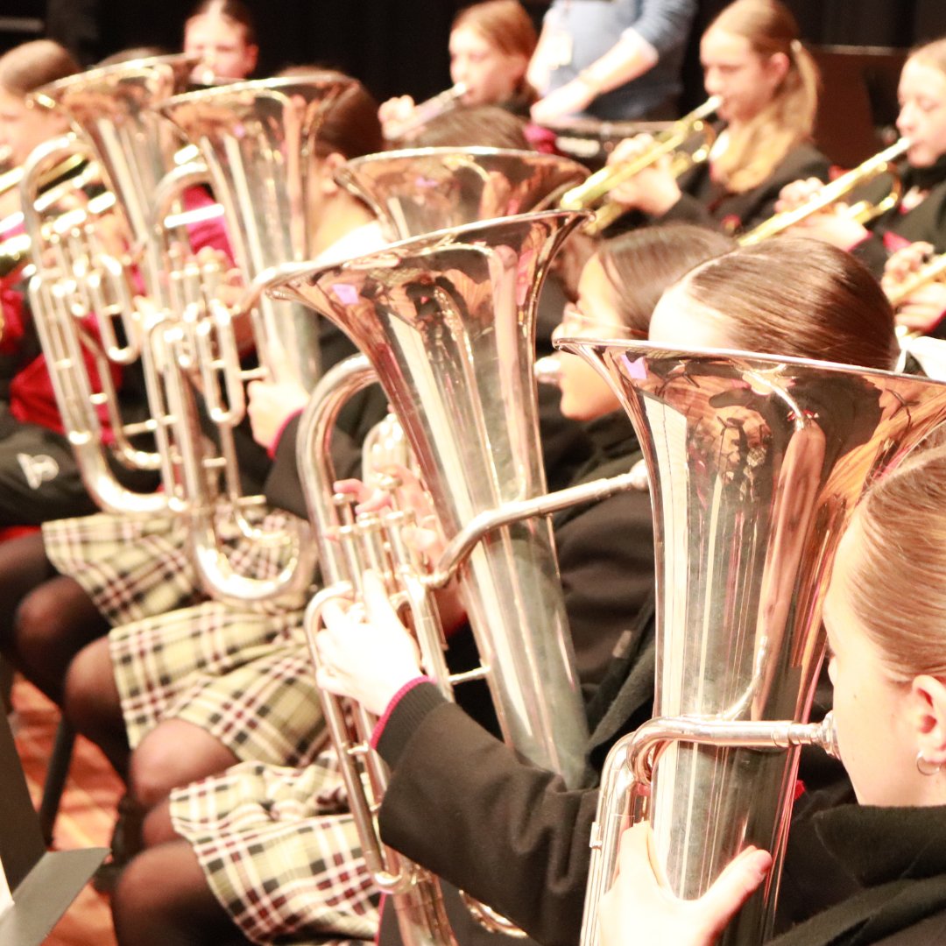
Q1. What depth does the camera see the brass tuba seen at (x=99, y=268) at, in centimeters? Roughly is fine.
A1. The camera is 247 centimeters from the brass tuba seen at (x=99, y=268).

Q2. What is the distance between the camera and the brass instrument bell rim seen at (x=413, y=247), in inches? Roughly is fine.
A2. Close to 64 inches.

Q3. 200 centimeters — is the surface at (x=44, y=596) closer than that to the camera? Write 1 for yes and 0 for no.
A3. 0

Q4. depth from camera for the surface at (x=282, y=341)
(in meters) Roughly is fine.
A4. Looks like 2.19 meters.

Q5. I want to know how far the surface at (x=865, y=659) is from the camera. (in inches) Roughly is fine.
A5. The depth is 54 inches.

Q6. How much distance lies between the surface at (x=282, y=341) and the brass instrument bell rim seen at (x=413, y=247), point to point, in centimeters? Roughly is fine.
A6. 58 centimeters

